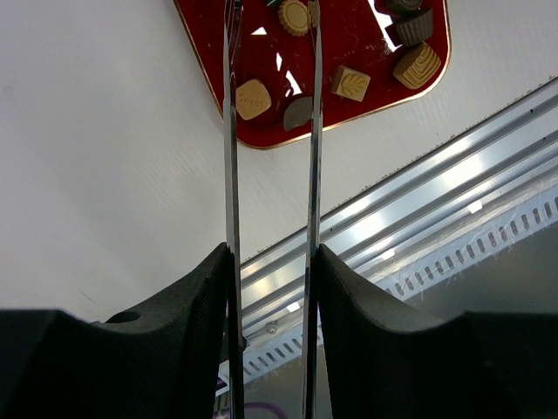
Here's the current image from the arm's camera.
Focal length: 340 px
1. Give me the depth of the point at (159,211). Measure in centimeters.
I'd estimate 29.2 centimeters.
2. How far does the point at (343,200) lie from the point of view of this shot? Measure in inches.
Depth: 11.8 inches.
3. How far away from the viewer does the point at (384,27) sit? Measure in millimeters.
241 millimeters.
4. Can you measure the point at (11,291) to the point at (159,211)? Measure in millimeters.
Close to 166 millimeters.
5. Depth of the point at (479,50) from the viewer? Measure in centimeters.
25.5 centimeters, roughly.
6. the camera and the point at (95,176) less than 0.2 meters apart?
No.
